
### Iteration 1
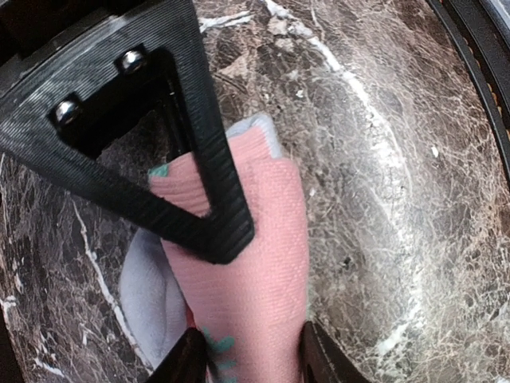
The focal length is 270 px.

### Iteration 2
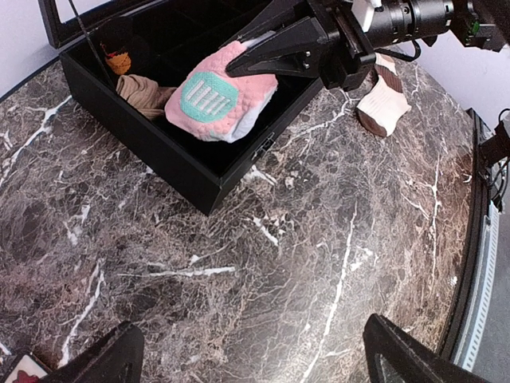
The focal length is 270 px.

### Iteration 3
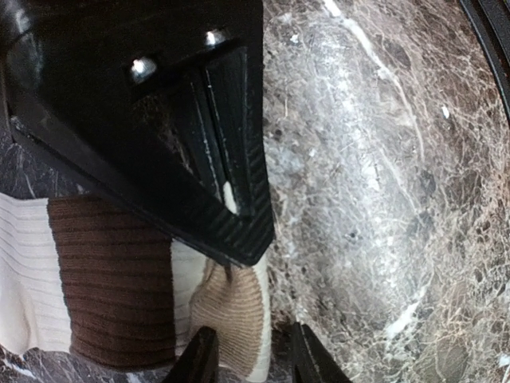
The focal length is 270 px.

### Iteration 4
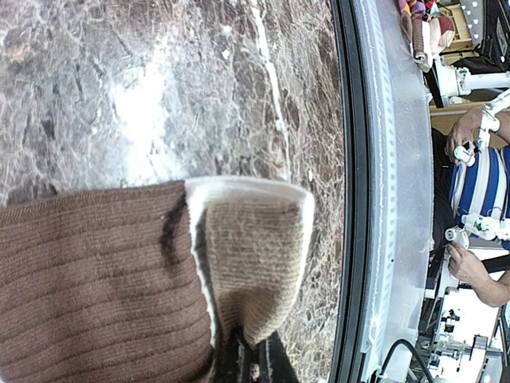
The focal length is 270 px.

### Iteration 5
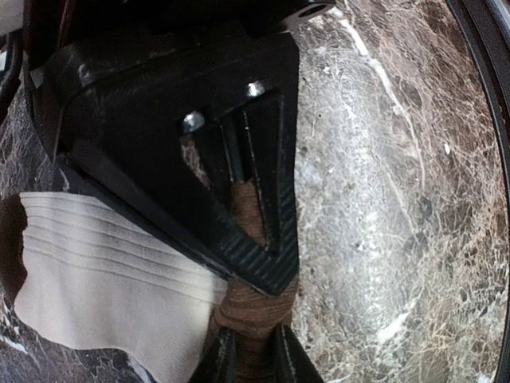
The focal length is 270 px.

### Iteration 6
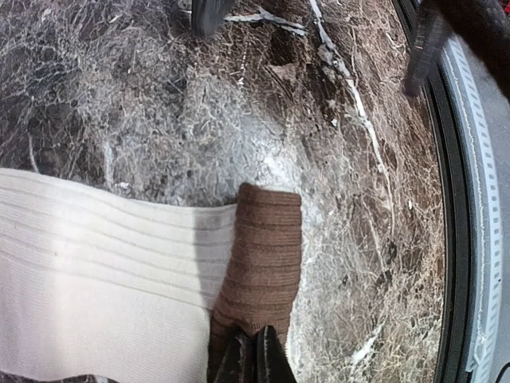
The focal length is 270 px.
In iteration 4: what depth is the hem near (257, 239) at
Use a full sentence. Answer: The depth at the hem near (257, 239) is 7.5 cm.
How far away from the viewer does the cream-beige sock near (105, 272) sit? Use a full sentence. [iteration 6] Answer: The distance between the lens and the cream-beige sock near (105, 272) is 8.9 cm.
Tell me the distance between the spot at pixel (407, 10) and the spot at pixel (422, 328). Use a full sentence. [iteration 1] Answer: The Euclidean distance from the spot at pixel (407, 10) to the spot at pixel (422, 328) measures 17.1 cm.
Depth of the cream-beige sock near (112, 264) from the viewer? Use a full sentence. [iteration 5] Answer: The cream-beige sock near (112, 264) lies at roughly 11.3 cm from the camera.
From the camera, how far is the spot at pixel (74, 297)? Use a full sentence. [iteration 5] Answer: The range from the camera to the spot at pixel (74, 297) is 11.0 cm.
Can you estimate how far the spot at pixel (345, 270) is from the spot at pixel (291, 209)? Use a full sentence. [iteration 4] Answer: A string stretched from the spot at pixel (291, 209) to the spot at pixel (345, 270) would measure 12.0 cm.
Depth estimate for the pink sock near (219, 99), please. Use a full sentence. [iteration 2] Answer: The range from the camera to the pink sock near (219, 99) is 21.7 cm.
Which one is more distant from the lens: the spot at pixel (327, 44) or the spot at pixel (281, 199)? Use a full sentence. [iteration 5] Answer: Of the spot at pixel (327, 44) and the spot at pixel (281, 199), the one with the larger depth is the spot at pixel (327, 44).
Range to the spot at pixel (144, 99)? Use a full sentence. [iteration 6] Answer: The spot at pixel (144, 99) has a depth from the camera of 10.6 cm.
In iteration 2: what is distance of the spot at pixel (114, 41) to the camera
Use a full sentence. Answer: Judging by eye, the spot at pixel (114, 41) is 23.2 cm from the camera.
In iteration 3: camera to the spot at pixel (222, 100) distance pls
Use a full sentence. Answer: The spot at pixel (222, 100) is at a depth of 7.2 cm.
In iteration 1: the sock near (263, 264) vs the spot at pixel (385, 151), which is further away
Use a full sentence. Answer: Of the sock near (263, 264) and the spot at pixel (385, 151), the one with the larger depth is the spot at pixel (385, 151).
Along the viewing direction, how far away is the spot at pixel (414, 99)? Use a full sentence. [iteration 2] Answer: The spot at pixel (414, 99) lies at roughly 50.8 cm from the camera.
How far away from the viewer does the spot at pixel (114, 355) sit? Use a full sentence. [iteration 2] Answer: From the lens, the spot at pixel (114, 355) is about 7.0 cm away.
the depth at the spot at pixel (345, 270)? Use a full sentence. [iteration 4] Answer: The depth at the spot at pixel (345, 270) is 16.8 cm.
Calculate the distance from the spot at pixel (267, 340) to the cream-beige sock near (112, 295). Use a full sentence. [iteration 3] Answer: Measured in 3D, the distance from the spot at pixel (267, 340) to the cream-beige sock near (112, 295) is 6.3 cm.
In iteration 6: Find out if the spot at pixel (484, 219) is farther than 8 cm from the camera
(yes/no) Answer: yes
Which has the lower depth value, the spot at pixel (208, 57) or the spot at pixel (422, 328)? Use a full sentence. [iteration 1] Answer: Comparing the spot at pixel (208, 57) and the spot at pixel (422, 328), the smaller distance from the camera belongs to the spot at pixel (422, 328).
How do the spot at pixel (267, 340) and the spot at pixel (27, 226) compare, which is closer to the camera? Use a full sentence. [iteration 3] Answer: Comparing how far the spot at pixel (267, 340) and the spot at pixel (27, 226) are from the camera, the nearer is the spot at pixel (267, 340).
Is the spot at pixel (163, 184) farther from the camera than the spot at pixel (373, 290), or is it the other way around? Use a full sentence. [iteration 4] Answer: Measured from the camera, the farther of the spot at pixel (163, 184) and the spot at pixel (373, 290) is the spot at pixel (373, 290).
